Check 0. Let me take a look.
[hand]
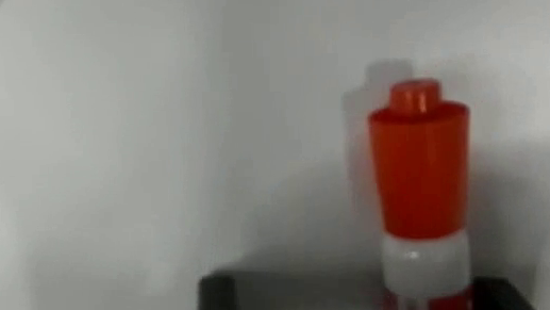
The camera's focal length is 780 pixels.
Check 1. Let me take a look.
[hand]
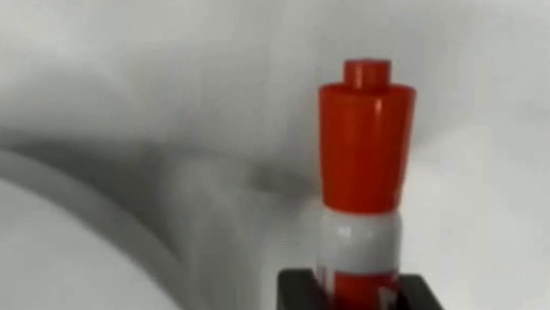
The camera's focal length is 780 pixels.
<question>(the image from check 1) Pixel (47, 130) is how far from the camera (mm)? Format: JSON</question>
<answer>{"value_mm": 221}</answer>
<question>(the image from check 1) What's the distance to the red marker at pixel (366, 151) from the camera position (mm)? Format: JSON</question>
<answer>{"value_mm": 155}</answer>
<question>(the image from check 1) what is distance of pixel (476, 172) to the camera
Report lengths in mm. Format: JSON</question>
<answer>{"value_mm": 228}</answer>
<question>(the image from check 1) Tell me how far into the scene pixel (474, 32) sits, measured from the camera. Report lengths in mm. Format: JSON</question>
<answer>{"value_mm": 216}</answer>
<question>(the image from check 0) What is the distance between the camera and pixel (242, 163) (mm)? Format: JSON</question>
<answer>{"value_mm": 150}</answer>
